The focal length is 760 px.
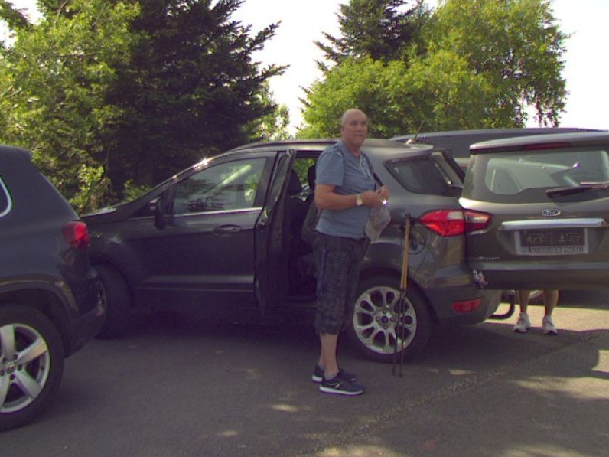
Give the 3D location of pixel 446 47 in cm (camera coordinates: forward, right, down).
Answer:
(2778, 512, -636)

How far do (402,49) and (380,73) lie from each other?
282 cm

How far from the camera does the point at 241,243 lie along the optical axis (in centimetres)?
606

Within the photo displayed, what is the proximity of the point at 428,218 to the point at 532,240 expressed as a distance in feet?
2.33

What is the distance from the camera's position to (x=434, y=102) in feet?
81.2

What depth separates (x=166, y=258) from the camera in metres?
6.29

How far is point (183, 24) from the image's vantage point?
1425cm

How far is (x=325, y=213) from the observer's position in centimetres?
498

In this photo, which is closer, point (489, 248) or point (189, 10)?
point (489, 248)

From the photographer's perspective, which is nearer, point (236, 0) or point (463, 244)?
point (463, 244)

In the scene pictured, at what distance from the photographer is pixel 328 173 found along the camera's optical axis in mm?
4870

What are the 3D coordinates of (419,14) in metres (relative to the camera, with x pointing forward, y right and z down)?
(32.24, 4.89, -8.77)

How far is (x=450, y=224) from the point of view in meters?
5.58

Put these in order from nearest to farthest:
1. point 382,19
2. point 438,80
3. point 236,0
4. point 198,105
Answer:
point 198,105 → point 236,0 → point 438,80 → point 382,19

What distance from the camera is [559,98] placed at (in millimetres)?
31548

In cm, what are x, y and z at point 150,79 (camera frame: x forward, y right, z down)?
(1442, -300, -278)

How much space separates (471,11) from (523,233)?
2404cm

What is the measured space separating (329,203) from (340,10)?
82.6 feet

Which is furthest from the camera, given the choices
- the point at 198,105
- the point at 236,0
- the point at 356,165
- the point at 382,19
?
the point at 382,19

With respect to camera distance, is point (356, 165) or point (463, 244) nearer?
point (356, 165)

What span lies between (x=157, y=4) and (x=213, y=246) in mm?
7862

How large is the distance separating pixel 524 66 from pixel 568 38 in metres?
2.21

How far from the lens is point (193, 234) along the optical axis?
20.4ft
